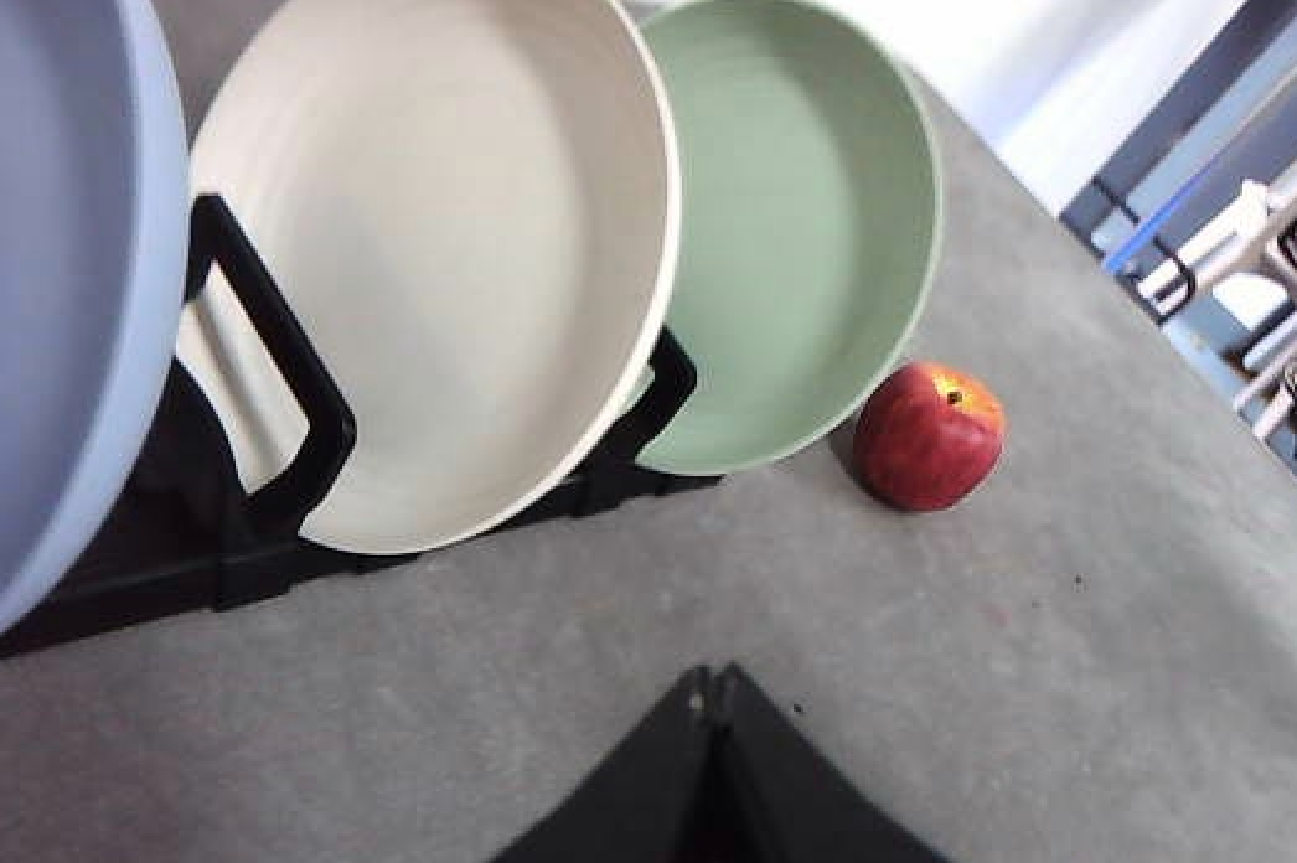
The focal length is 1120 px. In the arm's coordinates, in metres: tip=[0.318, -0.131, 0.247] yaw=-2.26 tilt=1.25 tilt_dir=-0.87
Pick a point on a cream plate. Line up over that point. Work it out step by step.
Cream plate: pixel (435, 229)
Going straight down, the gripper lands: below the picture
Error right in the picture ≈ -0.043 m
Error up in the picture ≈ 0.274 m
Picture right, in the arm's axes = (cos(yaw), sin(yaw)) = (cos(-2.26), sin(-2.26)) = (-0.636, -0.772)
Picture up, in the arm's axes = (-sin(yaw), cos(yaw)) = (0.772, -0.636)
Move = error right * picture right + error up * picture up = -0.043 * (-0.636, -0.772) + 0.274 * (0.772, -0.636) = (0.239, -0.141) m
New position = tip + move = (0.318, -0.131) + (0.239, -0.141) = (0.557, -0.272) m
Distance to move = sqrt(0.239^2 + (-0.141)^2) = 0.277 m
Lined up already (within 0.02 m)? 0.277 >= 0.02, so no
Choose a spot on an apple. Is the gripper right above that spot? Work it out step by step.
Apple: pixel (928, 432)
Going straight down, the gripper lands: below the picture
Error right in the picture ≈ 0.210 m
Error up in the picture ≈ 0.356 m
Picture right, in the arm's axes = (cos(yaw), sin(yaw)) = (cos(-2.26), sin(-2.26)) = (-0.636, -0.772)
Picture up, in the arm's axes = (-sin(yaw), cos(yaw)) = (0.772, -0.636)
Move = error right * picture right + error up * picture up = 0.210 * (-0.636, -0.772) + 0.356 * (0.772, -0.636) = (0.141, -0.389) m
New position = tip + move = (0.318, -0.131) + (0.141, -0.389) = (0.459, -0.520) m
Distance to move = sqrt(0.141^2 + (-0.389)^2) = 0.414 m
Lined up (within 0.02 m)? 0.414 >= 0.02, so no
